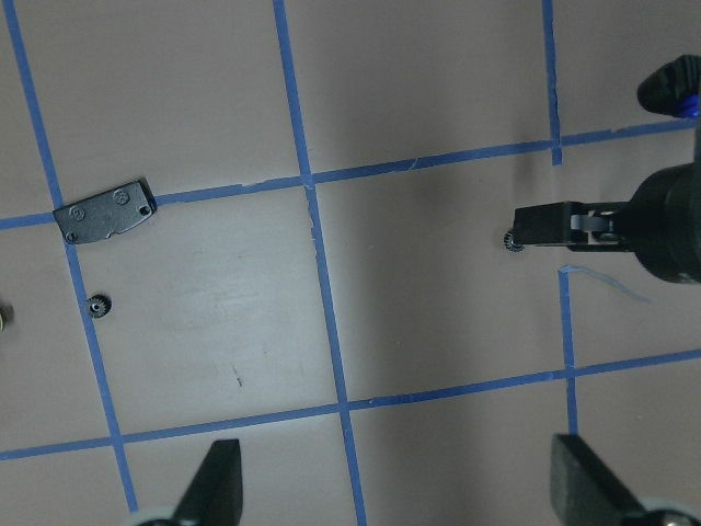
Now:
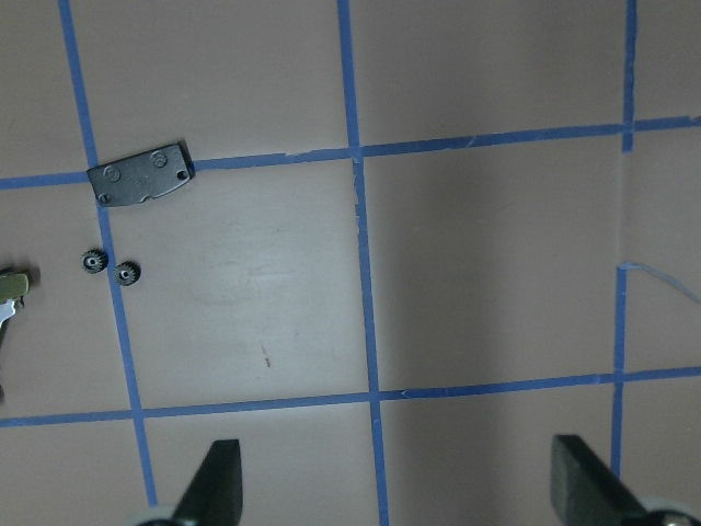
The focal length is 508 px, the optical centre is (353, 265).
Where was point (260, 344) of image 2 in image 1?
[230, 365]
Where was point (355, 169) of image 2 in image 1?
[308, 195]
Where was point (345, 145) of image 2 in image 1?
[297, 173]
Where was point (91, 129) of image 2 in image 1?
[55, 173]
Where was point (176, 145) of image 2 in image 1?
[137, 182]
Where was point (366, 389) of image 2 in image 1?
[335, 401]
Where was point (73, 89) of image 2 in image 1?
[36, 136]
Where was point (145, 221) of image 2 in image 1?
[112, 256]
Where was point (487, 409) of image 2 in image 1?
[450, 411]
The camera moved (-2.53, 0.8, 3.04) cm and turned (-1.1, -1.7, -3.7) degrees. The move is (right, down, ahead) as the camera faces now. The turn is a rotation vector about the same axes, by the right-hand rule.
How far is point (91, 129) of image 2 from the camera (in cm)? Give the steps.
Same point in image 1: (55, 173)
Lens distortion: small
Corrected for the turn = (55, 173) rotated by (1.1, 1.7, 3.7) degrees = (81, 146)
Disparity in y = 146 − 129 = 17 px
Pixels from centre = 146 − 265 = -119 px
Depth = (focal length × move down − pixels from centre × move ahead) ÷ disparity = (508 × 0.8 − (-119) × 3.04) ÷ 17 = (406.4 − (-361.76)) ÷ 17 = 768.16 ÷ 17 = 45.2 cm
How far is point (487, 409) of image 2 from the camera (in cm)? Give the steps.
Same point in image 1: (450, 411)
Lens distortion: small
Corrected for the turn = (450, 411) rotated by (1.1, 1.7, 3.7) degrees = (456, 408)
Disparity in x = 456 − 487 = -31 px
Pixels from centre = 456 − 353 = 103 px
Depth = (focal length × move right − pixels from centre × move ahead) ÷ disparity = (508 × (-2.53) − 103 × 3.04) ÷ (-31) = (-1285.24 − 313.12) ÷ (-31) = -1598.36 ÷ (-31) = 51.6 cm
